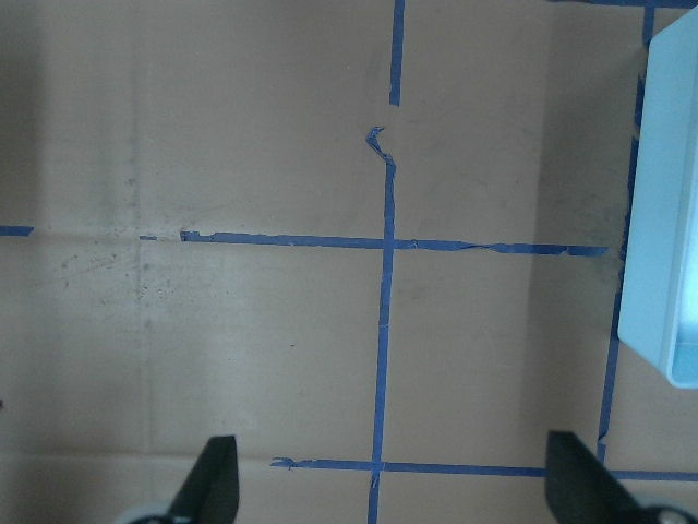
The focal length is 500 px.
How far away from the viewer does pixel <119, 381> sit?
53.2 centimetres or so.

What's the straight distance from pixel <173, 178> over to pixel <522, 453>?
My estimate is 46.2 centimetres.

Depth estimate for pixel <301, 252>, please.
The depth is 51.1 centimetres.

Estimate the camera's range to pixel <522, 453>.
It's 53.9 centimetres away.

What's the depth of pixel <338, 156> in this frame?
It's 49.7 centimetres away.

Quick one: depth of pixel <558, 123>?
49.0 centimetres from the camera.

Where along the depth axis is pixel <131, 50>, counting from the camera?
It's 48.4 centimetres away.

